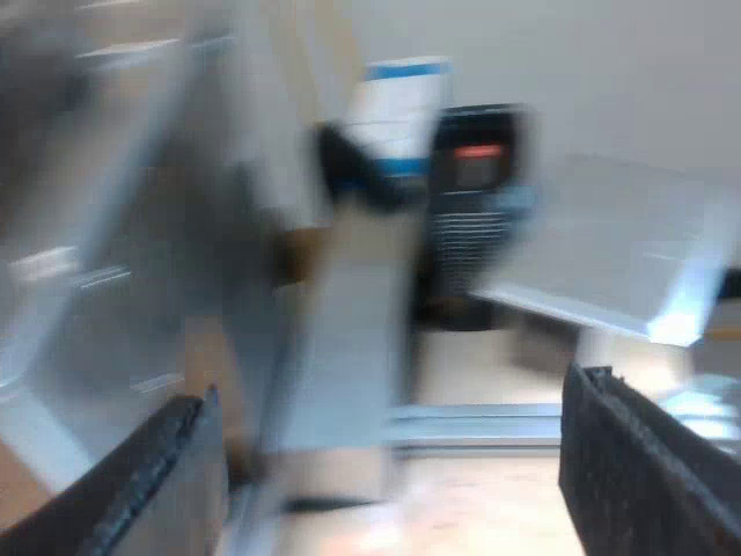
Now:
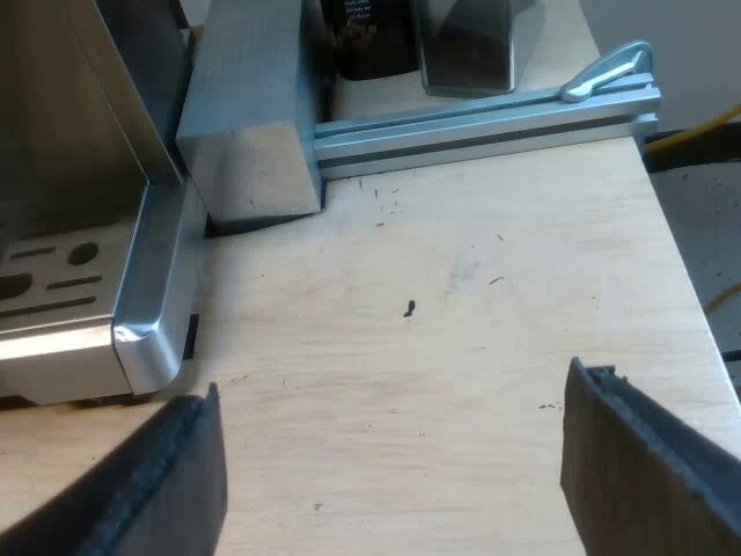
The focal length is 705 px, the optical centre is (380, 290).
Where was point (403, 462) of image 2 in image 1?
out of view
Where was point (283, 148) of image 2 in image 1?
[362, 462]
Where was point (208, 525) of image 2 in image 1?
on the gripper
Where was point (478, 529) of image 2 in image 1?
out of view
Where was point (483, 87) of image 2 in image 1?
[550, 372]
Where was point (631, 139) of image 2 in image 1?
hidden
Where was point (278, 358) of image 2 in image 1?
out of view
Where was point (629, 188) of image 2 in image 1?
hidden
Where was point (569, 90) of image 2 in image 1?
hidden
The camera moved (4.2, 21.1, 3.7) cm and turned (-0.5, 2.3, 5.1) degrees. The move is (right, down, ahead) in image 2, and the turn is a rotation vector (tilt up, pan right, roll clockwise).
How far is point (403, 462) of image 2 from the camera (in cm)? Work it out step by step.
Same point in image 1: out of view, so can't triangulate
Estimated depth: about 36.5 cm
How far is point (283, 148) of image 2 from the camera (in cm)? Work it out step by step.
Same point in image 1: (362, 462)
Lens distortion: small
Corrected for the turn = (362, 462) rotated by (0.5, -2.3, -5.1) degrees = (349, 458)
Shift in y = 458 - 148 = 310 px
Pixels from centre = 458 - 290 = 168 px
Depth = (focal length * move down - pixels from centre * move ahead) / shift = (705 * 21.1 - 168 * 3.7) / 310 = (14875.5 - 621.6) / 310 = 14253.9 / 310 = 46.0 cm
